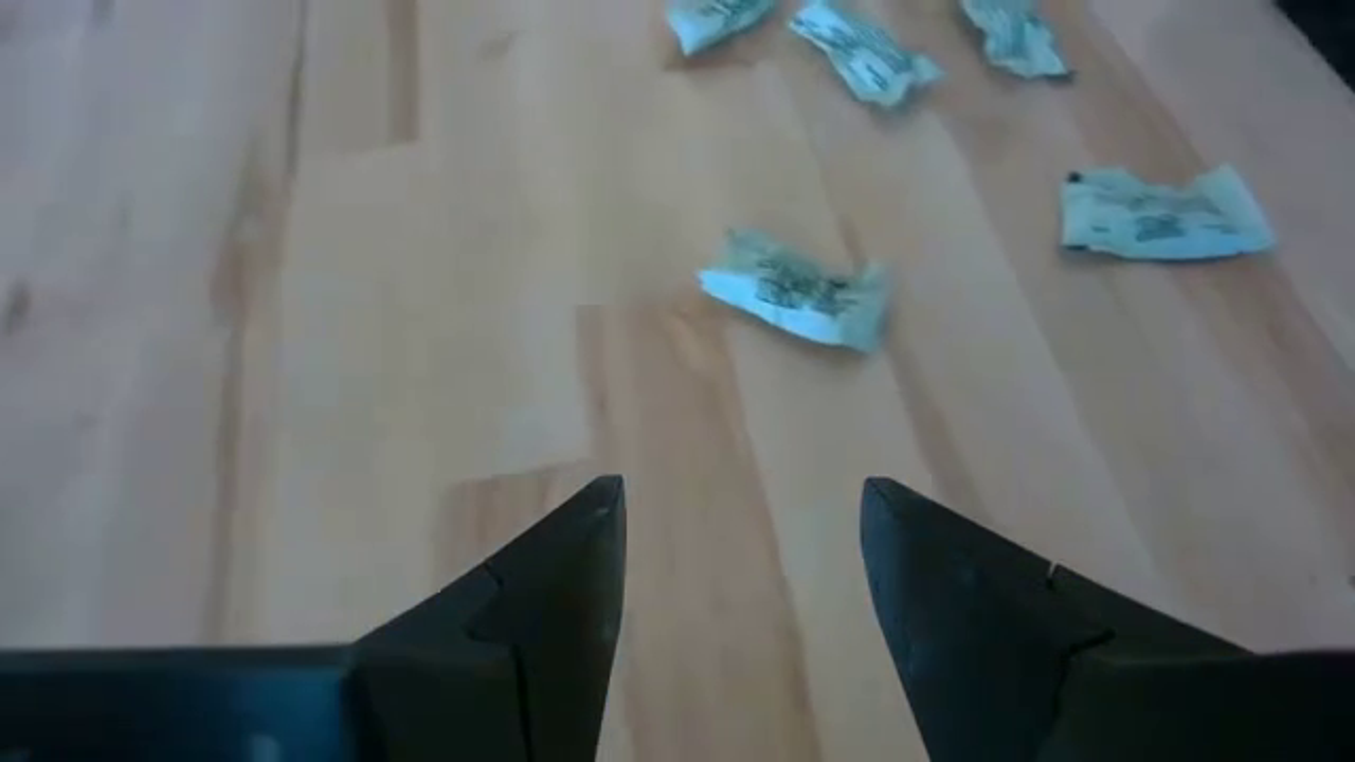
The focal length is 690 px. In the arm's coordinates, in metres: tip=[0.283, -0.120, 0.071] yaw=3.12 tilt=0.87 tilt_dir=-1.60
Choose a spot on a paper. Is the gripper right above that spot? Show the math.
Paper: at (820, 305)
Going straight down, the gripper lands at: (723, 601)
Error right in the picture ≈ 0.028 m
Error up in the picture ≈ 0.077 m
Picture right, in the arm's axes = (cos(yaw), sin(yaw)) = (cos(3.12), sin(3.12)) = (-1.000, 0.022)
Picture up, in the arm's axes = (-sin(yaw), cos(yaw)) = (-0.022, -1.000)
Move = error right * picture right + error up * picture up = 0.028 * (-1.000, 0.022) + 0.077 * (-0.022, -1.000) = (-0.030, -0.076) m
New position = tip + move = (0.283, -0.120) + (-0.030, -0.076) = (0.253, -0.196) m
Distance to move = sqrt((-0.030)^2 + (-0.076)^2) = 0.082 m
Lined up (within 0.02 m)? 0.082 >= 0.02, so no
